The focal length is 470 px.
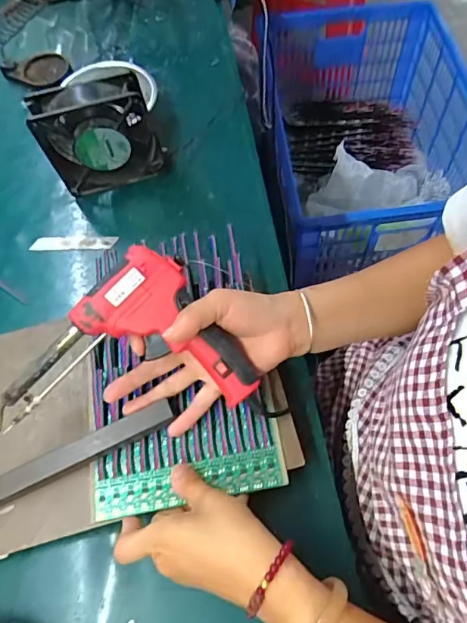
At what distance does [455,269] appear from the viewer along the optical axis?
0.922 feet

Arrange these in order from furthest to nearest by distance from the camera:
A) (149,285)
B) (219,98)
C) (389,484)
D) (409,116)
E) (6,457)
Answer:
(409,116) > (219,98) > (6,457) > (149,285) > (389,484)

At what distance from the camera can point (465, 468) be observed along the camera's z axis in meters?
0.260

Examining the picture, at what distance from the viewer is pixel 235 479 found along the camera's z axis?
397 mm

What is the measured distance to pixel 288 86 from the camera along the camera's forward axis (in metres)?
1.327

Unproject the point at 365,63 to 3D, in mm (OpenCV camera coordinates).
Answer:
(375, -700, 1311)

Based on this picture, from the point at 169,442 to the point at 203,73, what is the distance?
0.514 metres

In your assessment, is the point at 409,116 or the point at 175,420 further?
the point at 409,116

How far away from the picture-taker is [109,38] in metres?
0.723

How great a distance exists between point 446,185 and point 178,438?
1.042 meters

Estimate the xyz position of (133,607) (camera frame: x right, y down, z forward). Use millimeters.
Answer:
(-82, 244, 393)

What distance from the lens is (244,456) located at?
40.6cm

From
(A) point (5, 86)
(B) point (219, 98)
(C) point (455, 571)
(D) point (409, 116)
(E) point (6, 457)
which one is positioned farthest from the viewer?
(D) point (409, 116)

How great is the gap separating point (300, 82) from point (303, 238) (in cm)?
62.5

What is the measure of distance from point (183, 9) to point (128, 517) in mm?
735

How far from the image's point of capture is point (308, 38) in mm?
1255

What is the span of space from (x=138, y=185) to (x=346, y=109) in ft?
3.370

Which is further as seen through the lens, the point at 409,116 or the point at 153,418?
the point at 409,116

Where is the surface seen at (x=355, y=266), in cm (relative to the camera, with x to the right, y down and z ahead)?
(28.3, -10.3, 107.1)

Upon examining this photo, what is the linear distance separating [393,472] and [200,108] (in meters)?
0.526

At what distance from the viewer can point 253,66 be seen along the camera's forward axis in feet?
4.197

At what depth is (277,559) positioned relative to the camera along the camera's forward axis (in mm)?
315

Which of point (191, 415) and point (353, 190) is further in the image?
point (353, 190)
